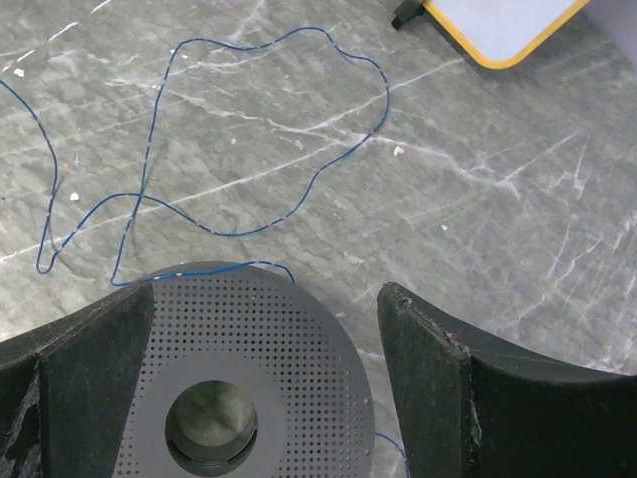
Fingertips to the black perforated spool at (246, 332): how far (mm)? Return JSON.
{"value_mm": 125}
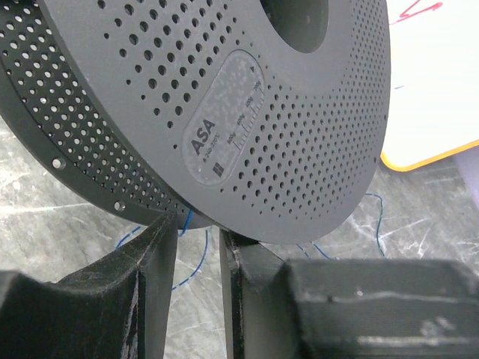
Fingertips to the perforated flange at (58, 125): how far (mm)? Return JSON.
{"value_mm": 70}
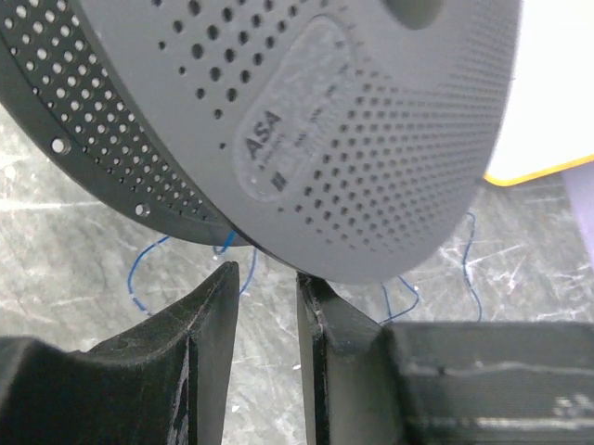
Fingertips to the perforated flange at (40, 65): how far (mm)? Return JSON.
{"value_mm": 94}
